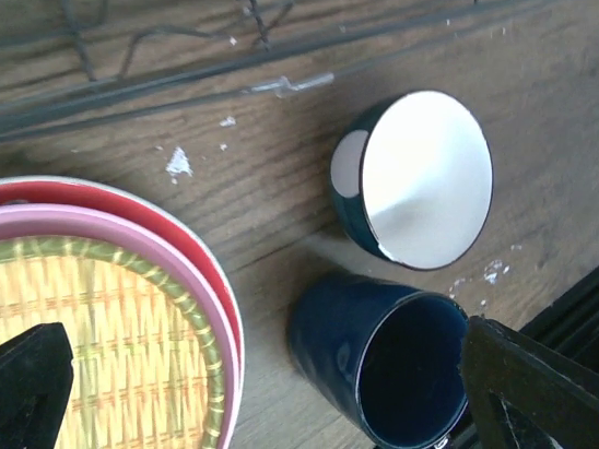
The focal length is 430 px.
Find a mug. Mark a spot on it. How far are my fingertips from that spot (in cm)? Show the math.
Where the fingertips would meet: pixel (266, 346), depth ≈ 9.5 cm
Mug: pixel (386, 347), depth ≈ 29.9 cm
Ahead = object depth − fingertip depth = 29.9 − 9.5 = 20.4 cm
Right of the fingertips ≈ 8.6 cm
Down from the fingertips ≈ 7.6 cm
Straight-line distance = √(ahead² + right² + down²) = √(20.4² + 8.6² + 7.6²) = 23.4 cm
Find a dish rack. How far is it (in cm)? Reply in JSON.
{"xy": [68, 27], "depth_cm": 23.9}
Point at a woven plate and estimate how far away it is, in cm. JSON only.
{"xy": [148, 388], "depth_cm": 22.7}
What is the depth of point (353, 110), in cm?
31.9
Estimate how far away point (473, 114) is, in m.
0.372
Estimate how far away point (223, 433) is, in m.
0.233
